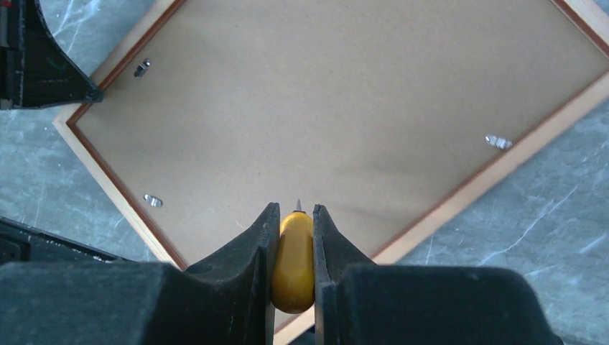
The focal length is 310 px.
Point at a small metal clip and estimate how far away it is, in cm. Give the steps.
Pixel: (500, 143)
Opposite edges: (485, 138), (511, 146)
Size in the image = sqrt((511 - 485)^2 + (146 - 138)^2) = 27 px
True size: about 2.2 cm
Distance = focal length * true size / size in the image = 310 * 2.2 / 27 = 25.3 cm
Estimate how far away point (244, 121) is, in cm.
30.2
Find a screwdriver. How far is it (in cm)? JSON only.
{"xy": [292, 284], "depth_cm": 9.5}
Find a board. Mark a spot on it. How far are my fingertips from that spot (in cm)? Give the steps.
Where the fingertips would meet: at (298, 210), depth: about 14.9 cm
Board: at (330, 103), depth: about 28.7 cm
Ahead = object depth - fingertip depth = 28.7 - 14.9 = 13.8 cm
Right of the fingertips: about 2.5 cm
Down from the fingertips: about -8.0 cm
Distance = sqrt(ahead^2 + right^2 + down^2) = sqrt(13.8^2 + 2.5^2 + (-8.0)^2) = 16.1 cm
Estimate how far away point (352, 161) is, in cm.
28.6
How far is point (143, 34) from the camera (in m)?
0.314
